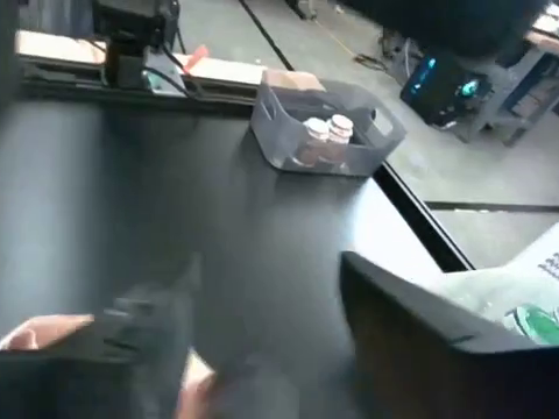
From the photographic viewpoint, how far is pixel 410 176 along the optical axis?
2450 mm

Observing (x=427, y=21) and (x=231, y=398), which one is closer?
(x=427, y=21)

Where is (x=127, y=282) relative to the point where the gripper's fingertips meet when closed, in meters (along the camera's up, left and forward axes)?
(-0.046, 0.131, 0.207)

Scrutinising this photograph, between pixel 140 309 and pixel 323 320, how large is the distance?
1.040 feet

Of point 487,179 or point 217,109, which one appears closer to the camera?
point 217,109

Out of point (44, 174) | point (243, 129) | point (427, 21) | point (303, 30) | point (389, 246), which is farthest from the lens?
point (303, 30)

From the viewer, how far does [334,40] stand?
3939mm

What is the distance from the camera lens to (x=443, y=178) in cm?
257.1

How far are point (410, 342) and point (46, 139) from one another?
1.473 feet

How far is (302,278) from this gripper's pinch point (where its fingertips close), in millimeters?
291

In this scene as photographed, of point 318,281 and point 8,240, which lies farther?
point 318,281

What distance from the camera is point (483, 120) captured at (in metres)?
3.059

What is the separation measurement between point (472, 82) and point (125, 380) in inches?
133.34

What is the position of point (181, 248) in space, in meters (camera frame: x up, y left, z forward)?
(-0.038, 0.097, 0.365)

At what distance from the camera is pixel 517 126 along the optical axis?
10.877ft

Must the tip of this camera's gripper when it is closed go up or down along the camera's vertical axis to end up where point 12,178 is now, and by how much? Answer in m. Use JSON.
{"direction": "up", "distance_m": 0.048}

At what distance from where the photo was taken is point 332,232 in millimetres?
466

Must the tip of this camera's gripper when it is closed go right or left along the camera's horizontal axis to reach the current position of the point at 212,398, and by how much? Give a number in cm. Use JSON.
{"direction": "left", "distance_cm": 4.9}

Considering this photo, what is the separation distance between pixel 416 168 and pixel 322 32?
220.5 centimetres

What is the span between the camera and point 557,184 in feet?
10.396

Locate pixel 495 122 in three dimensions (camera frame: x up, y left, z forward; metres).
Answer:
(0.691, -1.710, 3.172)

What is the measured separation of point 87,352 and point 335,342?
32.6 centimetres

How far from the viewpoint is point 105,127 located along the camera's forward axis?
17.81 inches

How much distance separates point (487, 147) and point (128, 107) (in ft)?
11.016

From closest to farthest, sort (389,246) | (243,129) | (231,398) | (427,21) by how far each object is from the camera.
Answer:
(427,21) → (231,398) → (389,246) → (243,129)

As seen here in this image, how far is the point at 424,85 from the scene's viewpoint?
126.36 inches

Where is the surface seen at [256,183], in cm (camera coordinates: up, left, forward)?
(3.3, 3.0, 48.2)
